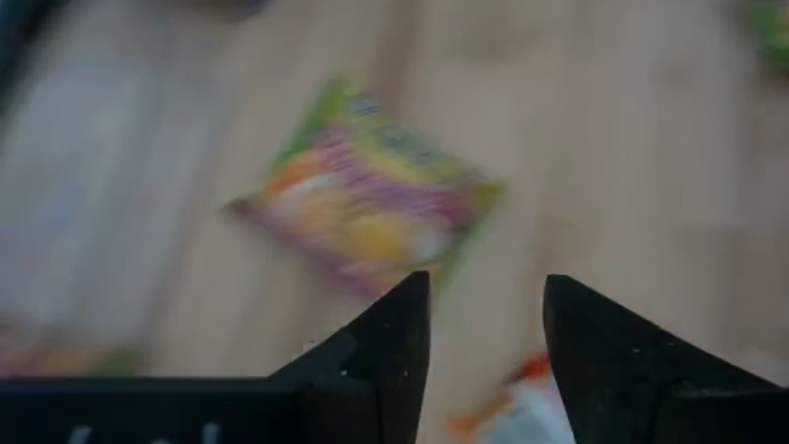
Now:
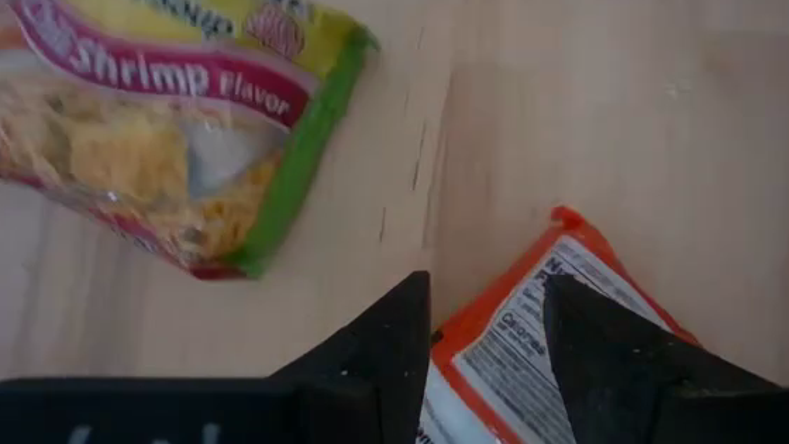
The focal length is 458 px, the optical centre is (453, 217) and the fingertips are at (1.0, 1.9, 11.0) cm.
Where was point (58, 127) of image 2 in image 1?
[338, 220]
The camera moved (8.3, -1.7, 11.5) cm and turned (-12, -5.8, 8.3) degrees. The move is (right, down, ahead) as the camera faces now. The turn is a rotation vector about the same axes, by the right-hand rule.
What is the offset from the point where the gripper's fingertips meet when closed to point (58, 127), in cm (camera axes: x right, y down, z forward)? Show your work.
In image 1: (338, 220)
Lens distortion: small
With the camera's turn undone = (338, 220) rotated by (12, 5.8, -8.3) degrees = (379, 137)
Disparity in x = 379 - 58 = 321 px
Pixels from centre = 379 - 453 = -74 px
Depth = (focal length × move right - pixels from centre × move ahead) / disparity = (458 × 8.3 - (-74) × 11.5) / 321 = (3801.4 - (-851)) / 321 = 4652.4 / 321 = 14.5 cm
Right of the camera ≈ -12.7 cm
Down from the camera ≈ -2.9 cm
Offset = (right, down, depth) - fingertips = (-12.7, -2.9, 14.5) - (1.0, 1.9, 11.0) = (-13.7, -4.8, 3.5) cm
Would the fingertips close on that exact spot? no
